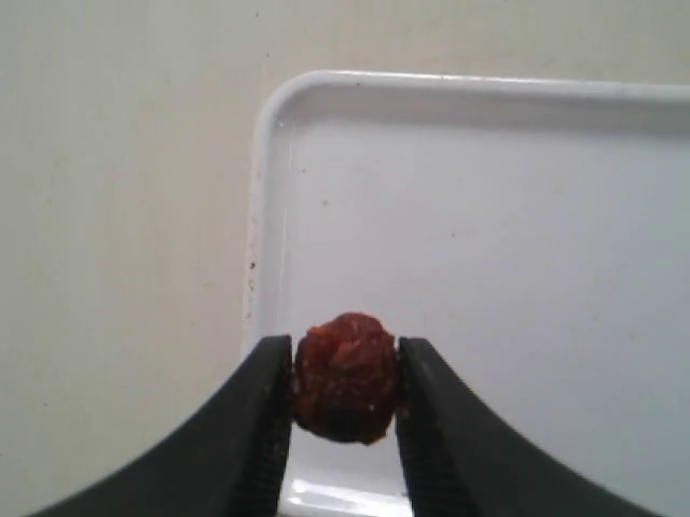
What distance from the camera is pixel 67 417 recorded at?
25.9cm

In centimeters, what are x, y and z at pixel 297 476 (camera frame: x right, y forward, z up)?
(-2.1, 23.6, -10.7)

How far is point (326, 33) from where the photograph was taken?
23.1 cm

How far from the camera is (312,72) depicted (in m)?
0.225

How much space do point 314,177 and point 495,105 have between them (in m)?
0.082

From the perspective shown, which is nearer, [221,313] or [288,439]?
[288,439]

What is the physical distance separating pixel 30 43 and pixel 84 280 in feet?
0.374

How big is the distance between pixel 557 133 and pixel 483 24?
5.4 cm

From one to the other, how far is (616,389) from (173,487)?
205mm

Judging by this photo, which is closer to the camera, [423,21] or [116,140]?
[423,21]

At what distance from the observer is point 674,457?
21.6 centimetres

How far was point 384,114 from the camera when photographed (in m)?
0.227

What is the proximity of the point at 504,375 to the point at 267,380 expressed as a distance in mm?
158

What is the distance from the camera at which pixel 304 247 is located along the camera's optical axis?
0.236 m

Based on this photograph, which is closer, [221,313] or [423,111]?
[423,111]

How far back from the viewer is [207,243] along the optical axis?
0.798ft

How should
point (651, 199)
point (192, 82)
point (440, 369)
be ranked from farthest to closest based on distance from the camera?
point (192, 82) → point (651, 199) → point (440, 369)

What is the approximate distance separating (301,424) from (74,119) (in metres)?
0.203

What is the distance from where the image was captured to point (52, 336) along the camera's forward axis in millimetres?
258

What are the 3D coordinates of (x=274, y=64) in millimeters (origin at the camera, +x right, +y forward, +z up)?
(-30, 235, 75)

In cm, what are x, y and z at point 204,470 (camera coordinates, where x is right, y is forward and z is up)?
(-1.8, 6.8, -3.0)

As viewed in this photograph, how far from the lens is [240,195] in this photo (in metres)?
0.240

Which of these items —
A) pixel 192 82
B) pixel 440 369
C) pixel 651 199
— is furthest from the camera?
pixel 192 82
